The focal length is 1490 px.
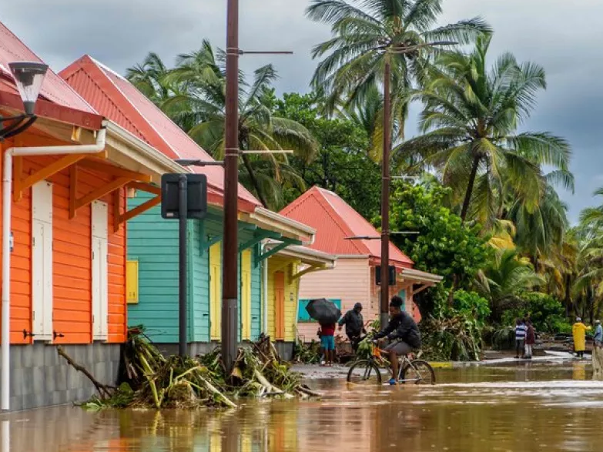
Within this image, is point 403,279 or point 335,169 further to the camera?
point 335,169

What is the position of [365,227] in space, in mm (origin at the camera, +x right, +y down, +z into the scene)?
(2260, 54, 52528)

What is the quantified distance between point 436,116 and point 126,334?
34.8m

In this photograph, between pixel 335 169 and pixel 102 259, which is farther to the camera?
pixel 335 169

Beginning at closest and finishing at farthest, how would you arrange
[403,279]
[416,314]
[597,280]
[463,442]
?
[463,442], [403,279], [416,314], [597,280]

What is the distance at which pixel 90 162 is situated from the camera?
19.5 meters

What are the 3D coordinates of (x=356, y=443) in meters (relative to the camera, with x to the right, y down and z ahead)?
(0.46, 1.84, 12.53)

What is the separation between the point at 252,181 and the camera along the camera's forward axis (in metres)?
55.6

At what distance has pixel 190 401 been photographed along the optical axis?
18001mm

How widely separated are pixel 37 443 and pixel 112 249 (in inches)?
387

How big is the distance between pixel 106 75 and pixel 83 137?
11680 mm

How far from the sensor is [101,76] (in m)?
28.0

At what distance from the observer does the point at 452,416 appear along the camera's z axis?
1636cm

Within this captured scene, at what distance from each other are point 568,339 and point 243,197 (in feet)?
146

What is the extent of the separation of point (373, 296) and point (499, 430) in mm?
34454

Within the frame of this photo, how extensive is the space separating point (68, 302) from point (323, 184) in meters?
45.9

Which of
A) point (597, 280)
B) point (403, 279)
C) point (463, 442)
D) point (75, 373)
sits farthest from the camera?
point (597, 280)

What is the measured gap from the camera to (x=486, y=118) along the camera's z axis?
55.4 meters

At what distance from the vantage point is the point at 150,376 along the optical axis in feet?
60.9

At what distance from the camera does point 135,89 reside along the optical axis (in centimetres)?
2997

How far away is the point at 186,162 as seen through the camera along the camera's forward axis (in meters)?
21.0

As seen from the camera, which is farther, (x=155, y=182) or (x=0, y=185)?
(x=155, y=182)

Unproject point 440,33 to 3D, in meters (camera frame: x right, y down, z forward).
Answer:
(5.37, -7.42, 57.27)
